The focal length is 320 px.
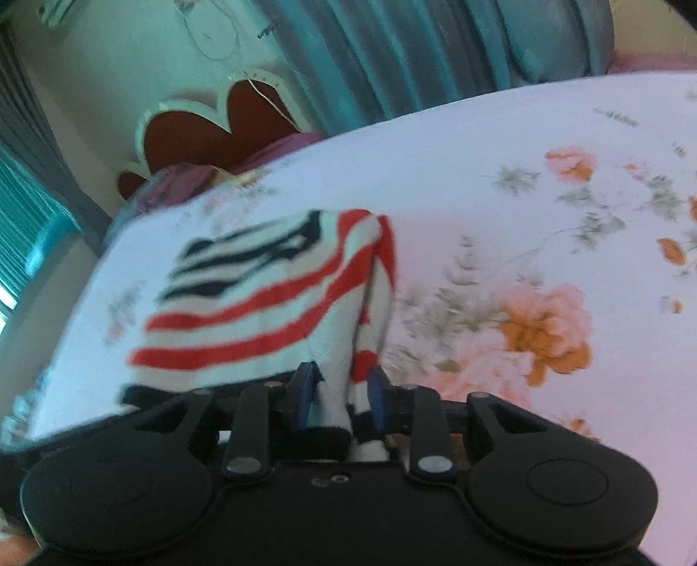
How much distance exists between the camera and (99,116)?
4.368 feet

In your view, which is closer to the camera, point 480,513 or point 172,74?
point 480,513

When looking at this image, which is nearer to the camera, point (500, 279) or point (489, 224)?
point (500, 279)

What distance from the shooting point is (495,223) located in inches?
8.60

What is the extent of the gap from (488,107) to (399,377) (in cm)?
36.8

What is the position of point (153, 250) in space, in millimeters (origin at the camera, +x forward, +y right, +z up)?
(490, -328, 81)

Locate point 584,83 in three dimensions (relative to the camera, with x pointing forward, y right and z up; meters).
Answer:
(0.292, 0.347, 0.307)

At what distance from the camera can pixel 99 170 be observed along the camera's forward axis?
157.9 cm

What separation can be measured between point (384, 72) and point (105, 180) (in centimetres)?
182.4

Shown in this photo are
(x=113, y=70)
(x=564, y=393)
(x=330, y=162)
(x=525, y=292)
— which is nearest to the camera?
(x=564, y=393)

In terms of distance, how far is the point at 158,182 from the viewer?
1234 millimetres

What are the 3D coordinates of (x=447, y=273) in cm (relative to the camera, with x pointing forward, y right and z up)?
(21.1, 7.0, 1.6)

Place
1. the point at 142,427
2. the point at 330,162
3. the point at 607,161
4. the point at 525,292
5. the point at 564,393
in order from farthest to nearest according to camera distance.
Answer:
the point at 330,162
the point at 607,161
the point at 525,292
the point at 564,393
the point at 142,427

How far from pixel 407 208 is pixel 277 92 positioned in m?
1.34

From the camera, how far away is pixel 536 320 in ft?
0.53

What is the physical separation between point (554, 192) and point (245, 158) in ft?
5.21

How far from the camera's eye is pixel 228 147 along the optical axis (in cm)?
146.6

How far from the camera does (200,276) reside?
0.24m

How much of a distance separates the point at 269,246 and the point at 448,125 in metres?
0.28

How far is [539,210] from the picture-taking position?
206 mm

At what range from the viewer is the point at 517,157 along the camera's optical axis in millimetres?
255

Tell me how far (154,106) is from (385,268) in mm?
1800

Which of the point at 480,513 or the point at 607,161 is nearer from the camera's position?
the point at 480,513
